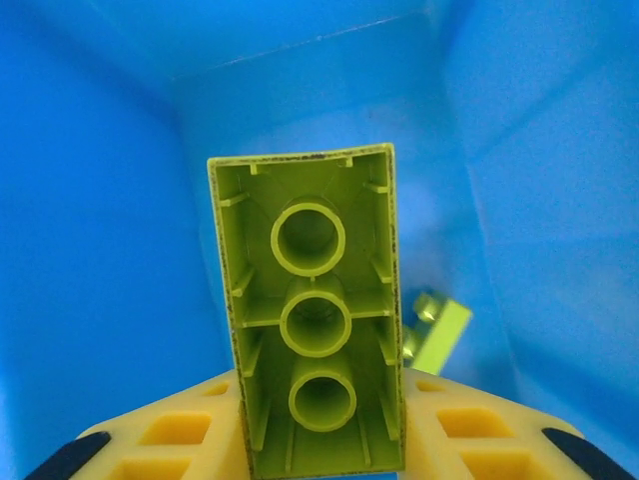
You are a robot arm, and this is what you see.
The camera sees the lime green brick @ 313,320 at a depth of 8.9 centimetres.
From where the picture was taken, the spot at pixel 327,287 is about 8.0 centimetres away.
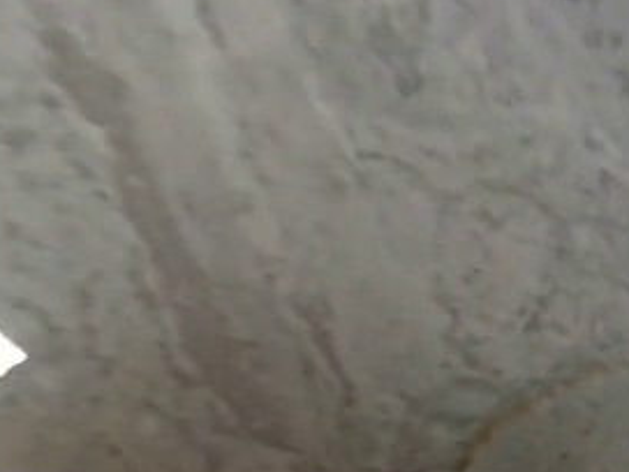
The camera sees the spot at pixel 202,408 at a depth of 9.1 centimetres.
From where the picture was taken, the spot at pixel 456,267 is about 8.9 centimetres away.
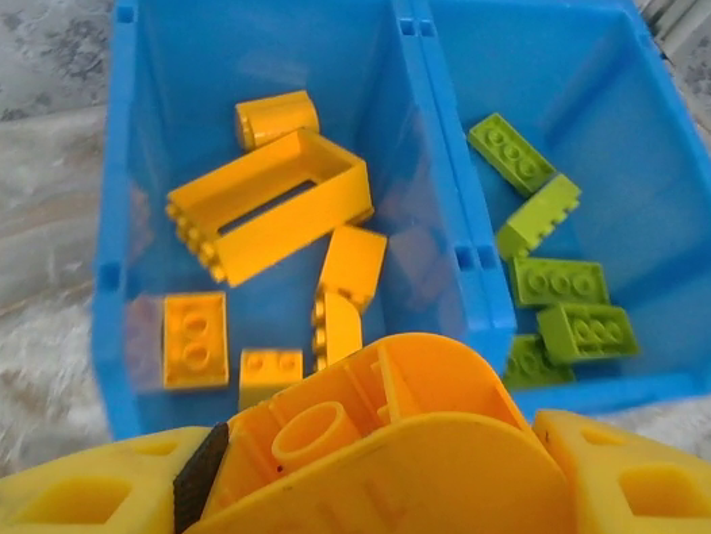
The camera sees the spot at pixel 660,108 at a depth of 30.0 centimetres.
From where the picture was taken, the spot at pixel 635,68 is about 31.6 centimetres away.
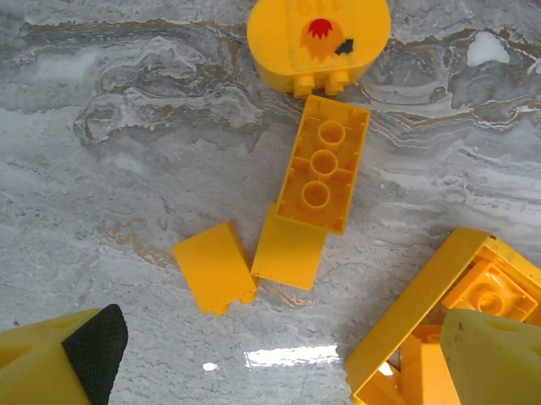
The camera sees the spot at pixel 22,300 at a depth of 18.8 centimetres.
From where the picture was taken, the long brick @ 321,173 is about 15.3 centimetres away.
